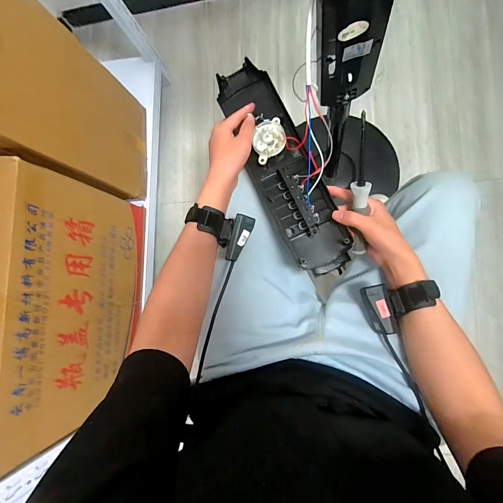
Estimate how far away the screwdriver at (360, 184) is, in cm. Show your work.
Opposite edges: (362, 111), (361, 254)
True span across the view ≈ 20.3 cm
Apparent span = √((362 − 361)² + (254 − 111)²) = 143 px
Focal length ≈ 310 px
Distance = focal length × true span ÷ apparent span = 310 × 20.3 ÷ 143 = 44.0 cm
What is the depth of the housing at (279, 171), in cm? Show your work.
Opposite edges: (232, 73), (333, 271)
True span across the view ≈ 34.0 cm
Apparent span = √((333 − 232)² + (271 − 73)²) = 222 px
Distance = focal length × true span ÷ apparent span = 310 × 34.0 ÷ 222 = 47.5 cm
